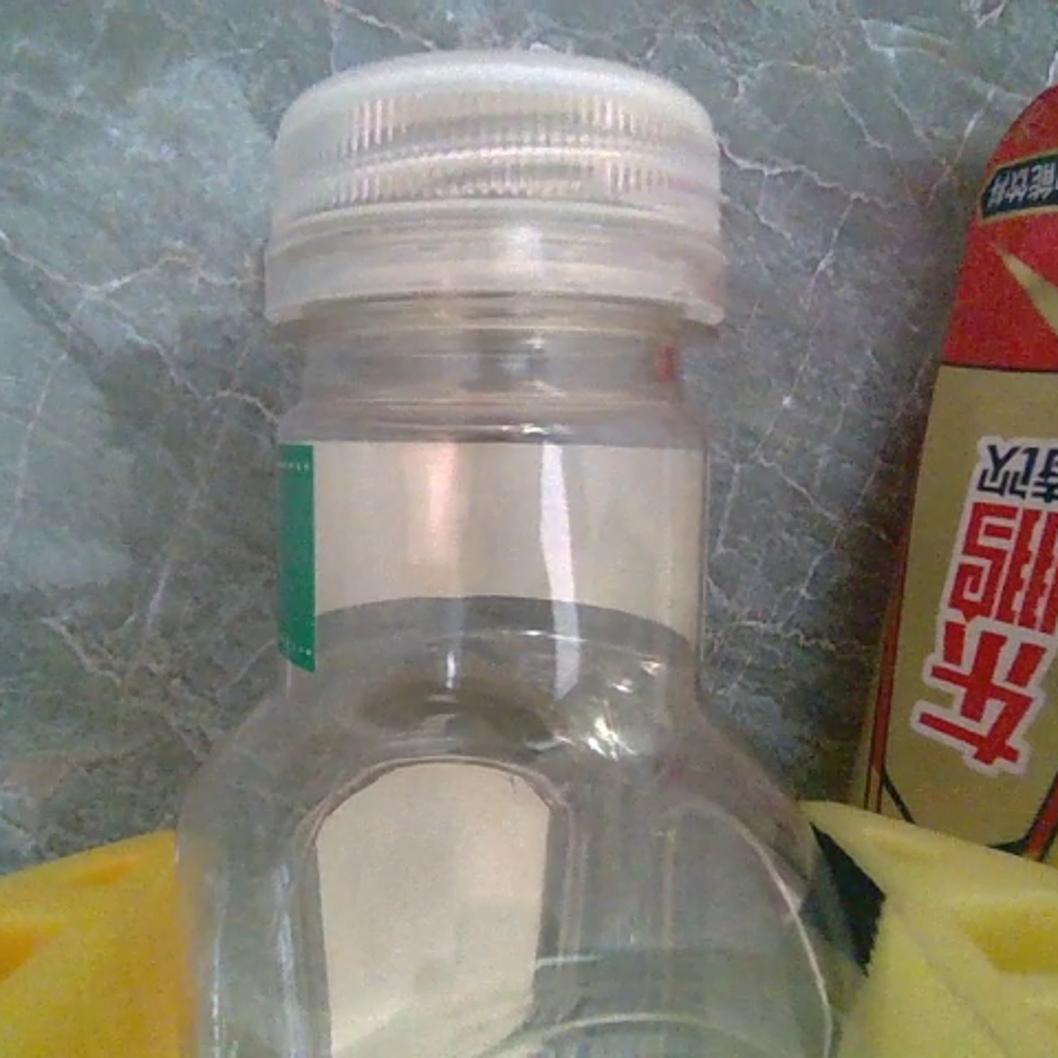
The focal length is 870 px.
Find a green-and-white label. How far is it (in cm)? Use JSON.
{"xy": [298, 457], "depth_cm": 8.4}
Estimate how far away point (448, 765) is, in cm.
7.4
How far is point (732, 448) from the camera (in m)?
0.121
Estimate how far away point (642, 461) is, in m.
0.084
